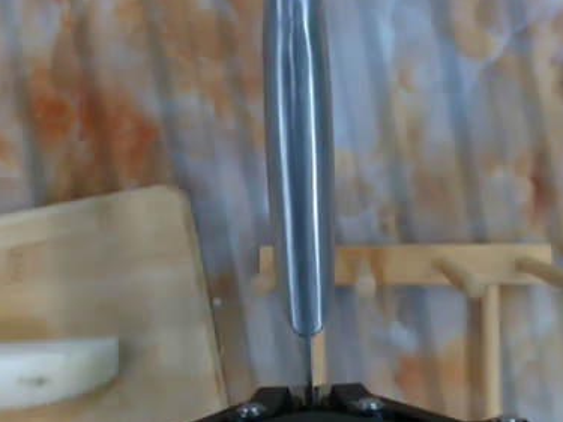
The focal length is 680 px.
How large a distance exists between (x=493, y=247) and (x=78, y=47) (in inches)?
10.17

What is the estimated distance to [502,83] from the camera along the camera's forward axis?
37.0 centimetres

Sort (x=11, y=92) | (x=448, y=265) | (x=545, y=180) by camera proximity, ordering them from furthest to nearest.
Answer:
(x=11, y=92), (x=545, y=180), (x=448, y=265)

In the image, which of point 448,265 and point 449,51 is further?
point 449,51

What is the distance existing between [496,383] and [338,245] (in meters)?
0.114

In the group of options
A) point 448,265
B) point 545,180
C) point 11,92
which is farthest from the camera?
point 11,92

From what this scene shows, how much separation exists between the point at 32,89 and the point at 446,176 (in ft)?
0.790

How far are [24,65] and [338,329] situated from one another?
23.4 centimetres

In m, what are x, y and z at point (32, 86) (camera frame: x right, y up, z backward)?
(-0.142, 0.071, -0.398)

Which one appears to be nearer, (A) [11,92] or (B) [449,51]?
(B) [449,51]

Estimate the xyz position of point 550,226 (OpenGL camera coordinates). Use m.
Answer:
(0.149, -0.008, -0.369)

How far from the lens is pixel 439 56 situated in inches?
14.69

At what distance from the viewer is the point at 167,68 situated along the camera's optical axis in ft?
1.277

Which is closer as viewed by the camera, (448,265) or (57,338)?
(448,265)

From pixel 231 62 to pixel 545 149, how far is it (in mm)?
181

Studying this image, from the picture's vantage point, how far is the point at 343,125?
1.245 feet

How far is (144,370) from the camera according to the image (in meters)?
0.376

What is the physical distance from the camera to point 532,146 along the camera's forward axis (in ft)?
1.210

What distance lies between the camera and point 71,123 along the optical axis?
15.58 inches

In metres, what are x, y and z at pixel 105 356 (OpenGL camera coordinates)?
(-0.093, -0.077, -0.365)

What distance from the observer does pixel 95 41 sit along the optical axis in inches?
15.48

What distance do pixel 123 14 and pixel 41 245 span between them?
5.41 inches

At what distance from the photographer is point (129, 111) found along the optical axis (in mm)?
392
